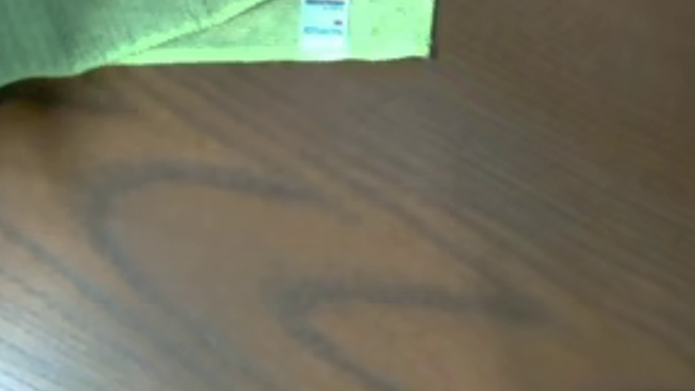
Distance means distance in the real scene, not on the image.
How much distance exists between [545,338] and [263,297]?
120mm

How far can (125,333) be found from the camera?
0.324m

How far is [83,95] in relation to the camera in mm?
346

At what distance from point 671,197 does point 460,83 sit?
0.340 feet

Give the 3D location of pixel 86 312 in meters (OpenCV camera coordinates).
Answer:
(-0.111, 0.049, 0.325)

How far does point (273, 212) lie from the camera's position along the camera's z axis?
1.114 ft

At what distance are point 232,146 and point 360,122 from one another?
5.7cm

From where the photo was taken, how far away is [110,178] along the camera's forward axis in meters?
0.338

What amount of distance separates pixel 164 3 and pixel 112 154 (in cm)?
7.1

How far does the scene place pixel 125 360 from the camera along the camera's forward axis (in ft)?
1.054

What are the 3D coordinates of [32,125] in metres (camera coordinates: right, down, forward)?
(-0.139, -0.031, 0.341)

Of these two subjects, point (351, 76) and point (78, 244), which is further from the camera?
point (351, 76)

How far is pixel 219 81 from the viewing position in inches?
13.84

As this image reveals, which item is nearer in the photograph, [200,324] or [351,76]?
[200,324]

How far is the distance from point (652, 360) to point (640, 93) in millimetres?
117

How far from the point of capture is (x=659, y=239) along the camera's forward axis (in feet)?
1.142

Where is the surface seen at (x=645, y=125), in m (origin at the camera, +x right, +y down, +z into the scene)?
(0.129, -0.030, 0.359)

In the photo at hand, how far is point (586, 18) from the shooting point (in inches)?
14.52

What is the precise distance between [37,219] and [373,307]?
14.9 centimetres

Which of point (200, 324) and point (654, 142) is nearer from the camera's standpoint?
point (200, 324)

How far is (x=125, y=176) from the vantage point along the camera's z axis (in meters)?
0.339
